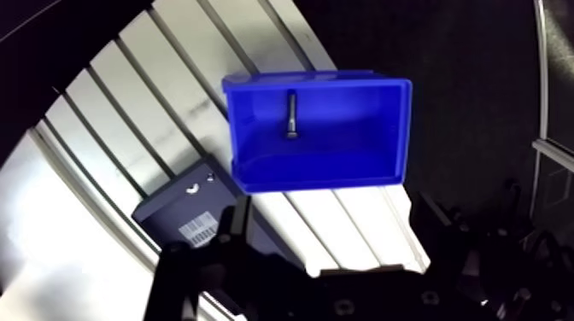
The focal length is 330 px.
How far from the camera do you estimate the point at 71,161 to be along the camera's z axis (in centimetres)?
36.9

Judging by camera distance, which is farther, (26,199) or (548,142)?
(548,142)

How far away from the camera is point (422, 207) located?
152mm

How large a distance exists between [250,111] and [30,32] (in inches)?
47.75

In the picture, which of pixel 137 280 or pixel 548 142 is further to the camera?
pixel 548 142

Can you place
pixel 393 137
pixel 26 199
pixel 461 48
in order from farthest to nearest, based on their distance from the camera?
pixel 461 48 > pixel 26 199 > pixel 393 137

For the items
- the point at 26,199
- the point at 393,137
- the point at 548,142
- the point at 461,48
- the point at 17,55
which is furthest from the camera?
the point at 548,142

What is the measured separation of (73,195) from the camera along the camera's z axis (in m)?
0.374

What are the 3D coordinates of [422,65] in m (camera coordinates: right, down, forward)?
(0.617, -0.412, 1.228)

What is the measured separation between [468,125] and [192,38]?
1.421m

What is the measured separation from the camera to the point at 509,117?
1319 mm

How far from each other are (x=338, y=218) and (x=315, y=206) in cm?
3.6

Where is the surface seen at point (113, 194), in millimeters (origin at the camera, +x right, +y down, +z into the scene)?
(-209, 39, 386)

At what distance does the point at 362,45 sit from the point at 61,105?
44.09 inches

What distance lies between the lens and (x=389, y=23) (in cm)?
116.1

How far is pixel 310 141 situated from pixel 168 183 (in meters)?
0.167

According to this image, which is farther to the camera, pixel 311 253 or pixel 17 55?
pixel 17 55

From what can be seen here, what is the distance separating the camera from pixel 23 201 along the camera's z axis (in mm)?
378

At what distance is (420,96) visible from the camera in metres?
1.277

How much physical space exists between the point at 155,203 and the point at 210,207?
6.7cm

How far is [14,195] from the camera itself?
374mm

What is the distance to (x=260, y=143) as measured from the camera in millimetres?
355

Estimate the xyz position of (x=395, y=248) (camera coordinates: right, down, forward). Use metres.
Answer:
(0.167, 0.117, 0.424)
